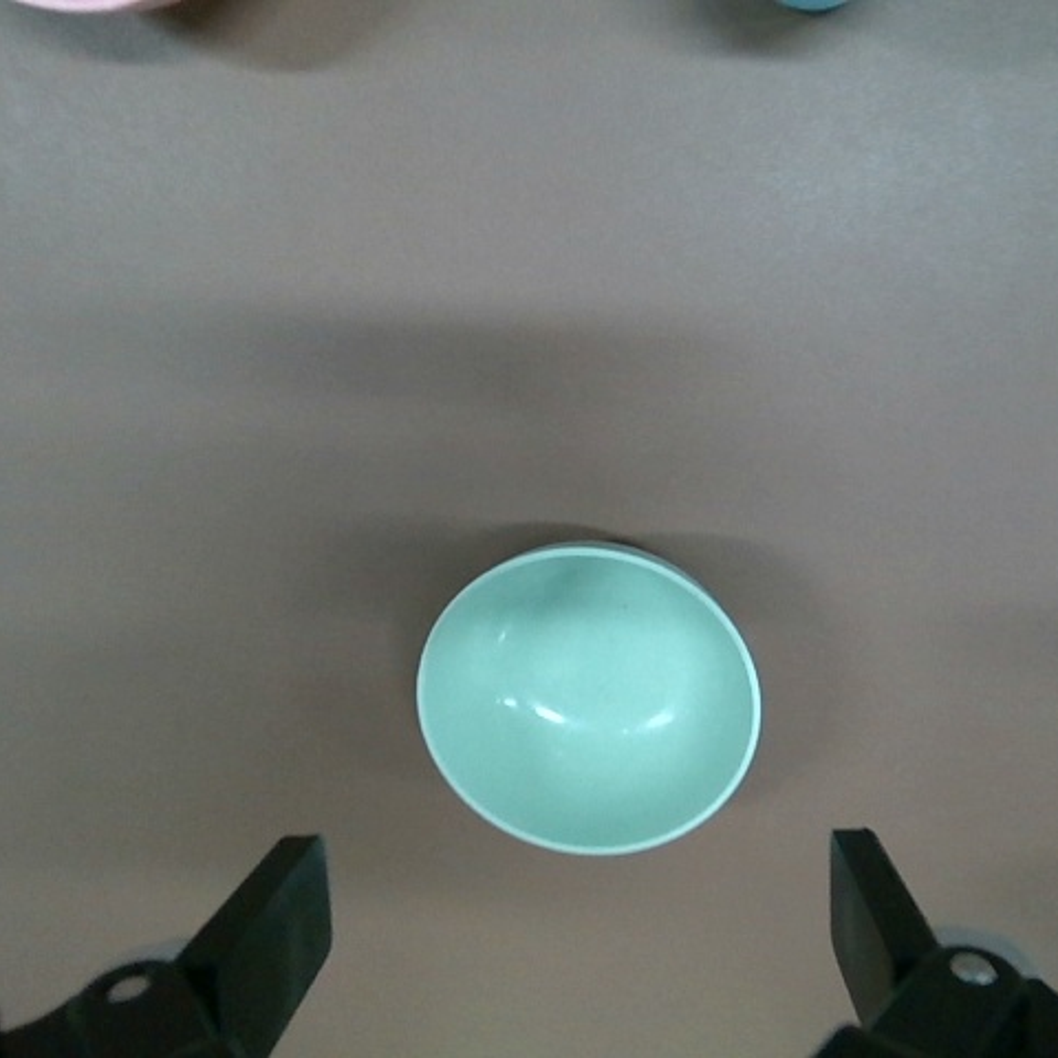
Question: check: width of the paler mint-green bowl < 0.07 m? True or false?
Answer: false

Question: What's the camera's distance to the paler mint-green bowl?
Answer: 0.38 m

